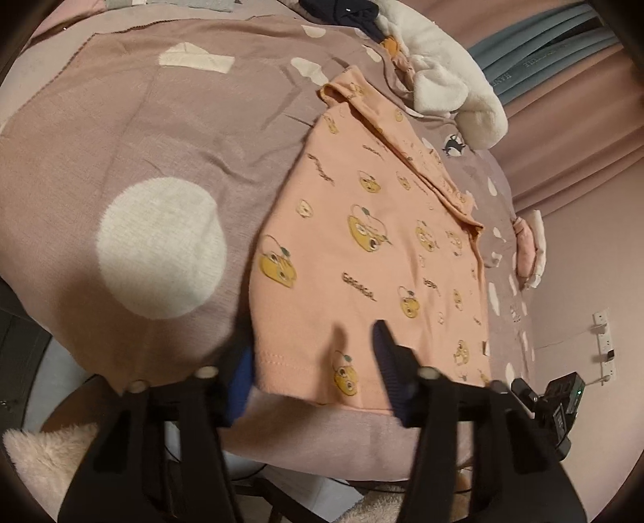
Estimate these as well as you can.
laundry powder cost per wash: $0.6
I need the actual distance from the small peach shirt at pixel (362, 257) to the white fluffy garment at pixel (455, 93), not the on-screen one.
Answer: Around 598 millimetres, point to point.
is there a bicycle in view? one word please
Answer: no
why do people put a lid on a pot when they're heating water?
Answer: a lid traps heat and steam, so the water boils faster.
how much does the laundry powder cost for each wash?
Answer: it costs $0.6 per wash.
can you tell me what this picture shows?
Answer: a peach garment with yellow cartoon prints lies on a mauve cover with white spots, with a black two-fingered gripper in front and other fabrics around the far edge.
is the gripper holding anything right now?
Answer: no, its jaws are open and don't seem to be gripping anything.
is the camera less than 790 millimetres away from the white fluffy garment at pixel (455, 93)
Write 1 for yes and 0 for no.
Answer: 1
